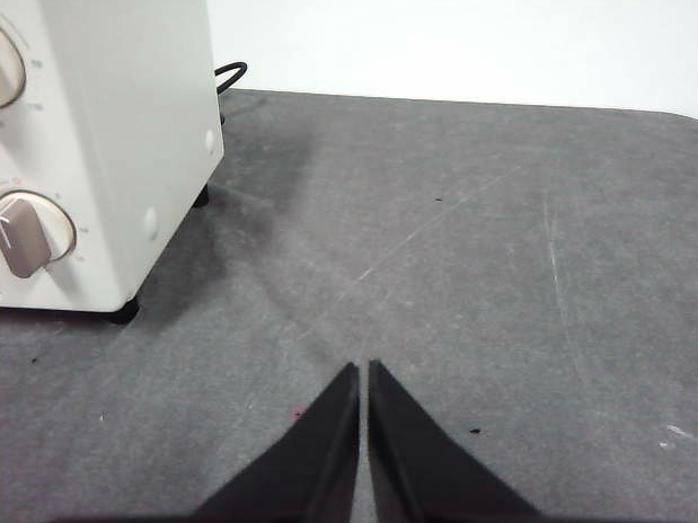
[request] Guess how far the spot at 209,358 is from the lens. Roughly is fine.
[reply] 11 inches
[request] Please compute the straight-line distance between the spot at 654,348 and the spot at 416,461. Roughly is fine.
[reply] 11 inches
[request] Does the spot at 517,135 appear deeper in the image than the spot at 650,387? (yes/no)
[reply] yes
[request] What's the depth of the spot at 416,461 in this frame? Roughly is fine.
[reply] 3 inches
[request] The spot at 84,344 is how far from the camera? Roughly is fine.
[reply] 11 inches
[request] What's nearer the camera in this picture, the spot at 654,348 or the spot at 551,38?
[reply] the spot at 654,348
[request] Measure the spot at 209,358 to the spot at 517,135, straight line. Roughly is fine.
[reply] 18 inches
